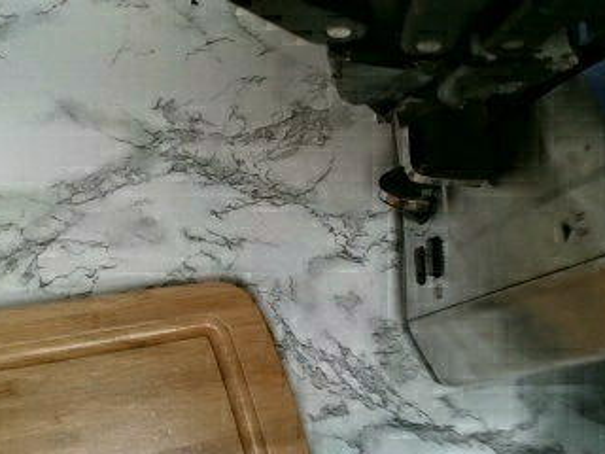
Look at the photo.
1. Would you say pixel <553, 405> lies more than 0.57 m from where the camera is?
no
